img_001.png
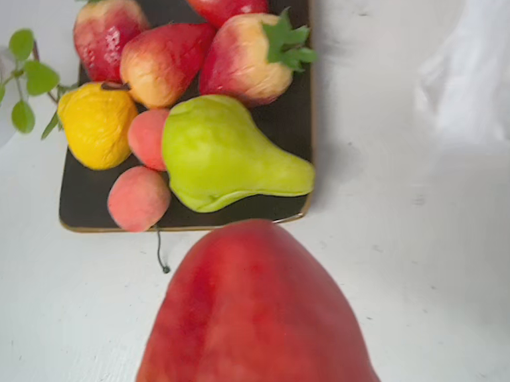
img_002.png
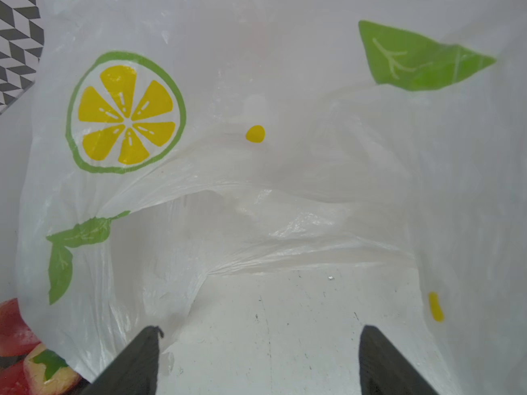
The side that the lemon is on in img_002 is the left.
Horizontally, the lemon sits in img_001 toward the left.
